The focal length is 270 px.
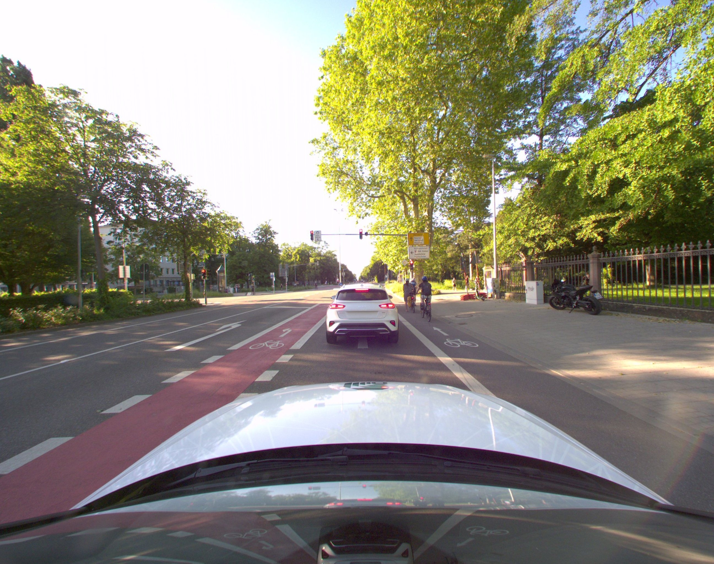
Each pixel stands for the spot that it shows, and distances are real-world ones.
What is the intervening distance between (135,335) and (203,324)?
214 cm

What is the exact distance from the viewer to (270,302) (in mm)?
21478

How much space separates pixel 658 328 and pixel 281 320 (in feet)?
36.8

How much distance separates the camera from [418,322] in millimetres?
9864

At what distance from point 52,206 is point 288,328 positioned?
545 inches

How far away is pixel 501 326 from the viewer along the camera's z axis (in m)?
8.25

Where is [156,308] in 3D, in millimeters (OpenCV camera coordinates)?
(-13118, 1780, 17094)

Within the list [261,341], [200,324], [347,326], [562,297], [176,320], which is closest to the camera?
[347,326]

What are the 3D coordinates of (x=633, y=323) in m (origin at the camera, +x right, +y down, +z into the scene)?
(7.07, 1.11, 6.97)

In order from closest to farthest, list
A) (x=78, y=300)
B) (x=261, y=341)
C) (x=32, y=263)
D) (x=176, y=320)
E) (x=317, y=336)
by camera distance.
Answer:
(x=261, y=341) < (x=317, y=336) < (x=176, y=320) < (x=32, y=263) < (x=78, y=300)

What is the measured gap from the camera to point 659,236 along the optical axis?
780 inches

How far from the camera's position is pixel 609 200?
307 inches

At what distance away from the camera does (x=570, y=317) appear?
27.9 feet

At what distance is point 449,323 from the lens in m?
9.60

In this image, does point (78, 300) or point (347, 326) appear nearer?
point (347, 326)

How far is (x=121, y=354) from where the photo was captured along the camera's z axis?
6.07m

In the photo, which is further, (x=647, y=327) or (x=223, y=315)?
(x=223, y=315)

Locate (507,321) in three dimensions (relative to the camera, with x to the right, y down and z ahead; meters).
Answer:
(4.82, 1.35, 8.83)

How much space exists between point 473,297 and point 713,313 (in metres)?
10.6

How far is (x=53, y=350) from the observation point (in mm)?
6803

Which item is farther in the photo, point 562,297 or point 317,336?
point 562,297

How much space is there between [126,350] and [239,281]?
57.2 m

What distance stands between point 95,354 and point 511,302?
50.6 ft
